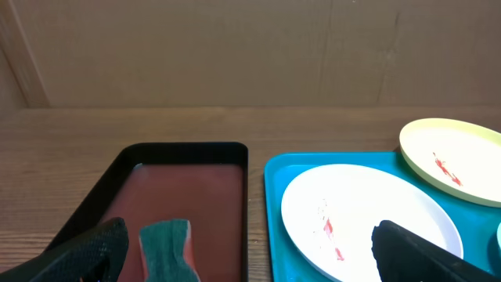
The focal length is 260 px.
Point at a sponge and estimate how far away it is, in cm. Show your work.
Pixel: (166, 236)
Edges: (141, 256), (192, 249)
Apparent size = sqrt((192 - 141)^2 + (256 - 249)^2) = 51 px
Physical size ≈ 4.6 cm
Depth = focal length * physical size / apparent size = 260 * 4.6 / 51 = 23.5 cm
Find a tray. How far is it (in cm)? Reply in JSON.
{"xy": [146, 157], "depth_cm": 39.1}
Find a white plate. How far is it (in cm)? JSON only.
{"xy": [350, 194], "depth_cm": 33.3}
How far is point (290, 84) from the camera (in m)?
0.58
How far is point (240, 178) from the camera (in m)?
0.37
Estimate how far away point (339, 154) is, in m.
0.40
